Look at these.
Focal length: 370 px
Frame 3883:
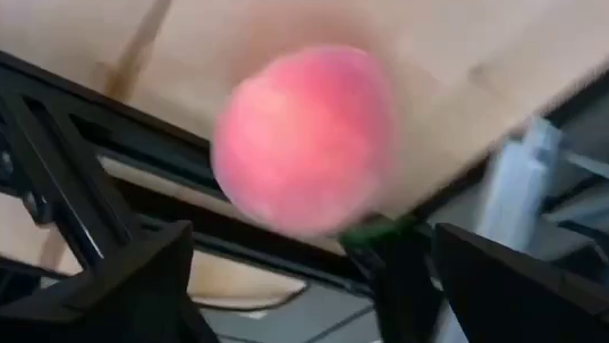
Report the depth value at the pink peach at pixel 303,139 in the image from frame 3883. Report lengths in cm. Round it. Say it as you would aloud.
thirteen centimetres

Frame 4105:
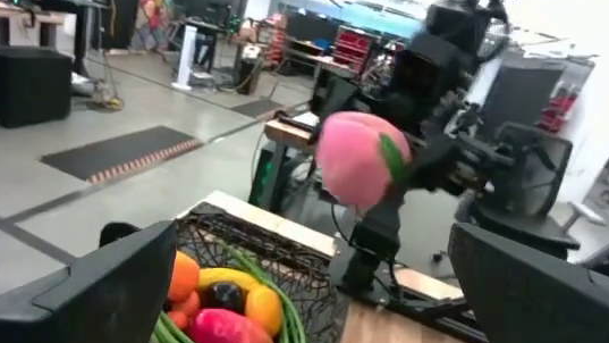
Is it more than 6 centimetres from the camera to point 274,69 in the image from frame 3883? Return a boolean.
true

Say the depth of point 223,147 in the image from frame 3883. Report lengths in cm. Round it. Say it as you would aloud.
fifteen centimetres

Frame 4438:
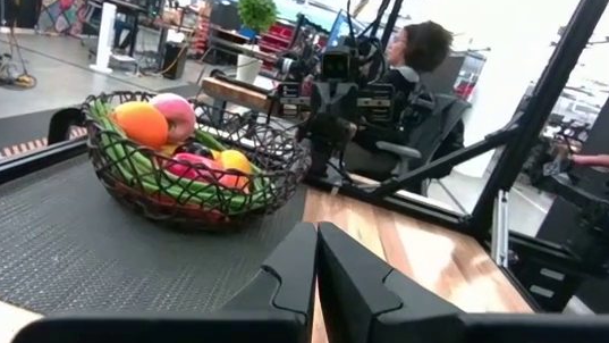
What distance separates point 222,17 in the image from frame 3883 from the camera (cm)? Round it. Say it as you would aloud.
sixteen centimetres

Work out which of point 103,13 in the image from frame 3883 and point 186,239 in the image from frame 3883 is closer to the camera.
point 186,239 in the image from frame 3883

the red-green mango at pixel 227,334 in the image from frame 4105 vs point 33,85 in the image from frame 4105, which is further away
point 33,85 in the image from frame 4105

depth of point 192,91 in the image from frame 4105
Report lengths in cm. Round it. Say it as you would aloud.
five hundred thirty-four centimetres

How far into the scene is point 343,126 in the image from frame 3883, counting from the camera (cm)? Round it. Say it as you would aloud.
fourteen centimetres

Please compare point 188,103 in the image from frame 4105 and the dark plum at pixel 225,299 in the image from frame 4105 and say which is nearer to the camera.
the dark plum at pixel 225,299 in the image from frame 4105

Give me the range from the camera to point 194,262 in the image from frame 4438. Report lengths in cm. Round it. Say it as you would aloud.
forty centimetres

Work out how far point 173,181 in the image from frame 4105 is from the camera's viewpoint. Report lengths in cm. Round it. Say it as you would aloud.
two hundred seventy-five centimetres

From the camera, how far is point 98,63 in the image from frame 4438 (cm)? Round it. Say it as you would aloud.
four hundred ninety-four centimetres

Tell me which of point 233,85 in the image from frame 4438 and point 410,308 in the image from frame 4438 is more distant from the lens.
point 233,85 in the image from frame 4438

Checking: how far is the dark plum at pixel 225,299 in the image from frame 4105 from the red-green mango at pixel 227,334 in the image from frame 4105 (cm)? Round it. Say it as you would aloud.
six centimetres

